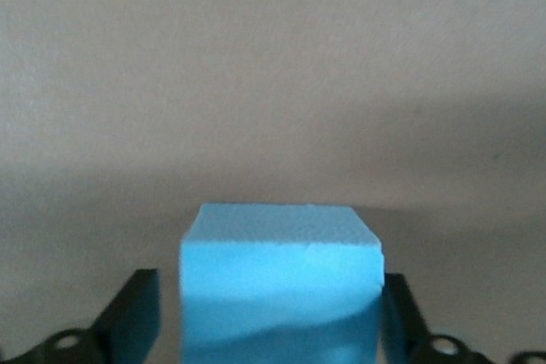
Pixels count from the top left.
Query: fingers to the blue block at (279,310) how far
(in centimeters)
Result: 3.0
